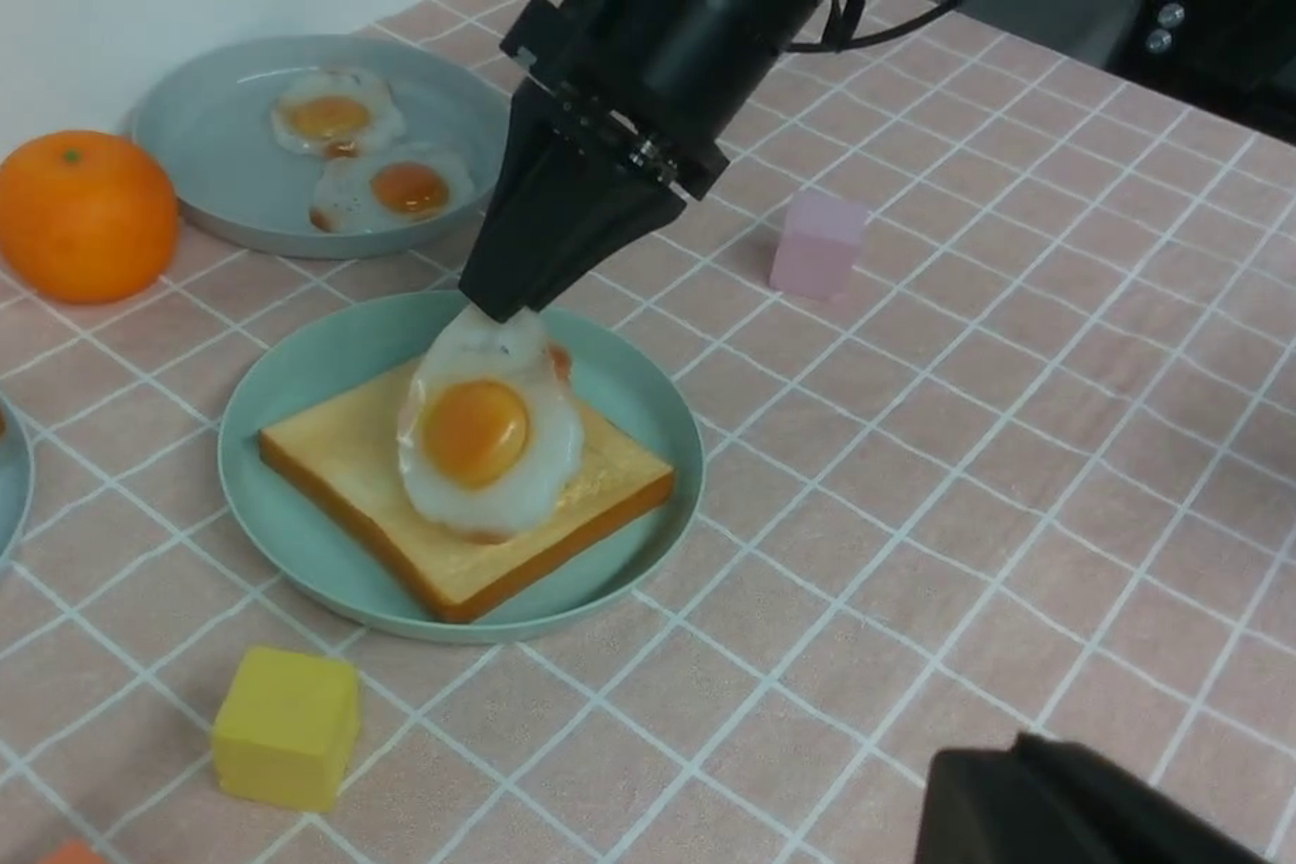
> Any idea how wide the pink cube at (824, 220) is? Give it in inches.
Looks like 1.6 in.
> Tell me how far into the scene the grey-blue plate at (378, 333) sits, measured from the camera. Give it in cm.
Estimated at 58.1 cm.
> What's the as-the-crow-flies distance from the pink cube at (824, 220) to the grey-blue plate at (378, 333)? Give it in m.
Straight line: 0.248 m.
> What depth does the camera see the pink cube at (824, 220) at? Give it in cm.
66.4 cm from the camera.
